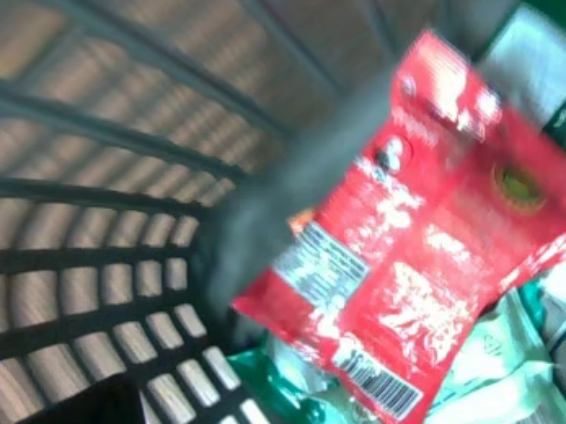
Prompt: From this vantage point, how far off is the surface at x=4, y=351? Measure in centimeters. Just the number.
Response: 21.2

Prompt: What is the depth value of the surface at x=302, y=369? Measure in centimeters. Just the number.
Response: 30.3

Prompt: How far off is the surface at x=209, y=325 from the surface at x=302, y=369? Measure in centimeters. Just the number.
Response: 6.1

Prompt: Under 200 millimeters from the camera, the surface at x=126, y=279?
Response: No

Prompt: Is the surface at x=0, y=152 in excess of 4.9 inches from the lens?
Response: Yes

